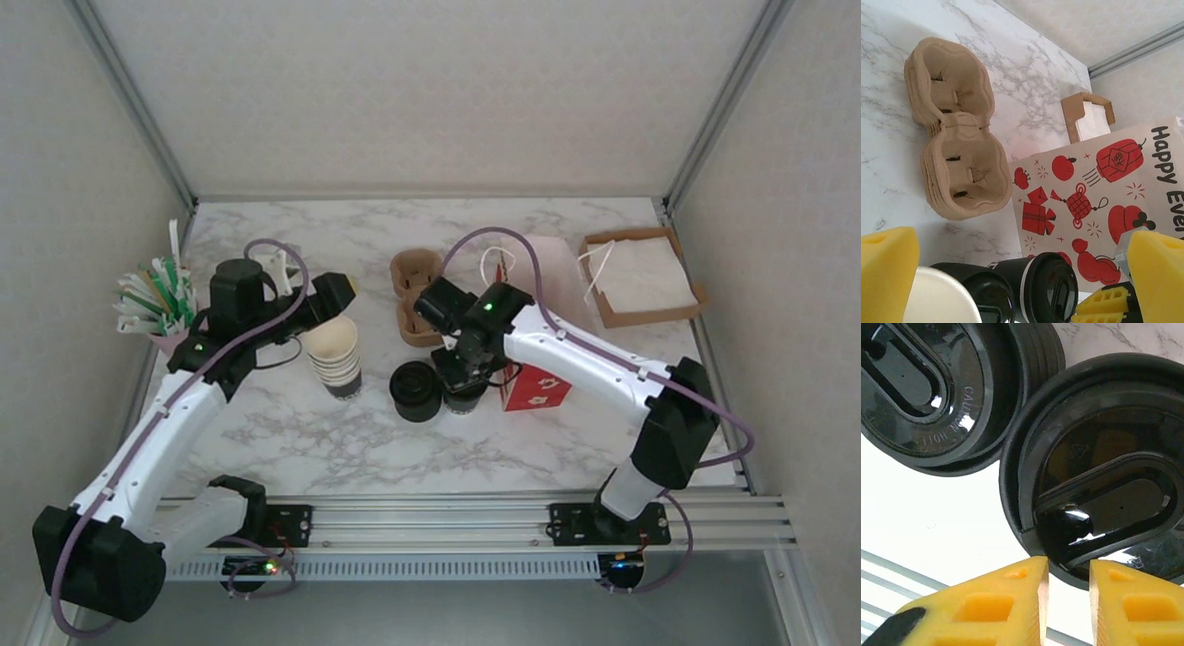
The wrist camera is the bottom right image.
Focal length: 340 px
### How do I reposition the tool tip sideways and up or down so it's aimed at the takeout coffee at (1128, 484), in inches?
Move the gripper 0.7 inches to the right and 0.7 inches up.

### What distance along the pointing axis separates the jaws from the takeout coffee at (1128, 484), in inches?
Estimated 0.7 inches.

